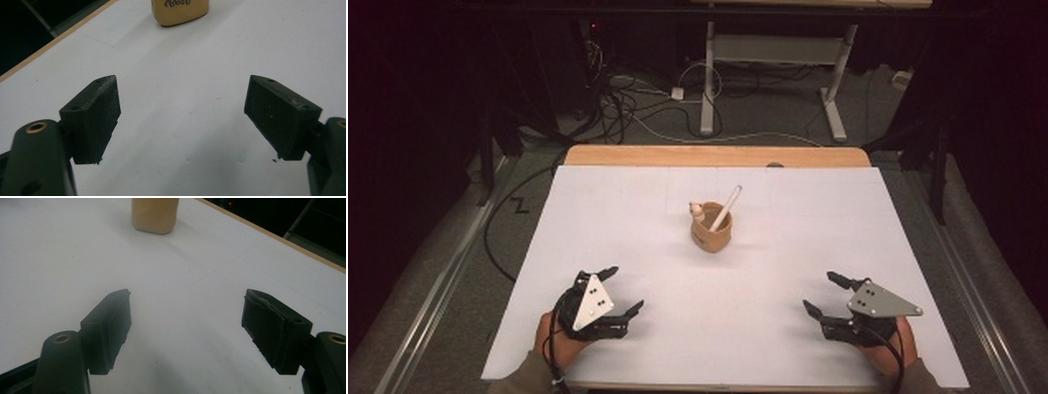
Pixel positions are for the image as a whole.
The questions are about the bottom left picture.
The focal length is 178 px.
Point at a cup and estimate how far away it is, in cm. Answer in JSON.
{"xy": [156, 214], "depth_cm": 25.0}
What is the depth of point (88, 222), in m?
0.26
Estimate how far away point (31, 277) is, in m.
0.16
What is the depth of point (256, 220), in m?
1.48
